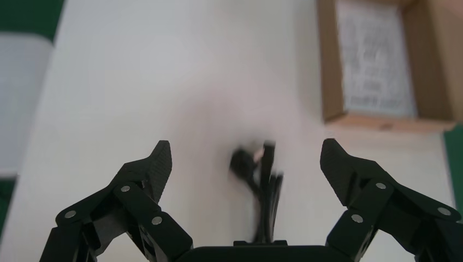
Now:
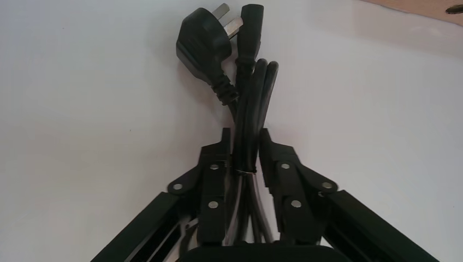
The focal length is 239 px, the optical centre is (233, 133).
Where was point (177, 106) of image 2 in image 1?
[233, 205]
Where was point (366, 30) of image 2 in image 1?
hidden
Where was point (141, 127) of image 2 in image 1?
[214, 220]
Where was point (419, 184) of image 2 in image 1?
[390, 243]
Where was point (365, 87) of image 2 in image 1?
hidden
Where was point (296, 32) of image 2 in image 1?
[295, 154]
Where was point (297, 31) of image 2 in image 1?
[295, 154]
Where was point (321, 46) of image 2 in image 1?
[311, 160]
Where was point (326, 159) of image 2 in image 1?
[324, 230]
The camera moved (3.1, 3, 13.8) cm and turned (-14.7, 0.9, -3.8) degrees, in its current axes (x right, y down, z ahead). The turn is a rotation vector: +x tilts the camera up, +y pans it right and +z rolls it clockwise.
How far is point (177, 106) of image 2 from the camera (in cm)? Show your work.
Same point in image 1: (233, 205)
Lens distortion: small
Without the rotation = (233, 205) rotated by (14.7, -0.9, 3.8) degrees = (227, 141)
Shift in x = 227 - 177 = 50 px
Pixels from centre = 227 - 233 = -6 px
Depth = (focal length × move right - pixels from centre × move ahead) / shift = (239 × 3.1 - (-6) × 13.8) / 50 = (740.9 - (-82.8)) / 50 = 823.7 / 50 = 16.5 cm
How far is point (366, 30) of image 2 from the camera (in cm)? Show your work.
Same point in image 1: hidden, so can't triangulate
Estimated depth ≈ 20.1 cm
